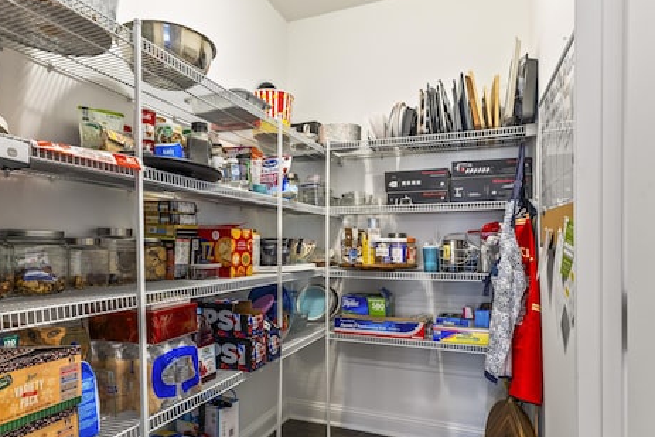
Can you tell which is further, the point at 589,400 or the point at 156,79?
the point at 156,79

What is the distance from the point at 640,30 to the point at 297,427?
2651mm

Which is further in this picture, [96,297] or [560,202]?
[560,202]

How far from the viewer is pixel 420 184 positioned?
7.39 ft

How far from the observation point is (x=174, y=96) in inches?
70.2

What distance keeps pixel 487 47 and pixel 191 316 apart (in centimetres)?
225

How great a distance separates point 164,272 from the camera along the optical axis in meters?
1.42

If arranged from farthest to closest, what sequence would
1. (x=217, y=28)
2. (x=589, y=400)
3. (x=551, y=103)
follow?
(x=217, y=28) > (x=551, y=103) > (x=589, y=400)

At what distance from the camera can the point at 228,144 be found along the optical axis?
227 centimetres

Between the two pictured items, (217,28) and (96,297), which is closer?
(96,297)

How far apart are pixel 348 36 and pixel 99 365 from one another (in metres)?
2.47

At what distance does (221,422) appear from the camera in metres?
1.58

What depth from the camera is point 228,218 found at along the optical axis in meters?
2.18

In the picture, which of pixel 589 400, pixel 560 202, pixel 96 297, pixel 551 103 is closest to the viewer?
pixel 589 400

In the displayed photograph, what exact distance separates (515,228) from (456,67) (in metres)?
1.12

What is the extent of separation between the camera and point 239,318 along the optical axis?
1.61 m

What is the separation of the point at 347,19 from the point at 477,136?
1302mm

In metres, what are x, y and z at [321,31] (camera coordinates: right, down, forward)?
(-0.04, -1.31, 2.80)

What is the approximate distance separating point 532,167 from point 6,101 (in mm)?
2253

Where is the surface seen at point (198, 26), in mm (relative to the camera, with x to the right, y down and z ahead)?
(-660, -974, 2017)

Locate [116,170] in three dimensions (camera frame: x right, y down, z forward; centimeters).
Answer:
(-58, -13, 106)

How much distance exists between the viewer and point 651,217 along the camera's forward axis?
0.49m

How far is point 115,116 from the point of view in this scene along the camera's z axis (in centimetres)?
129
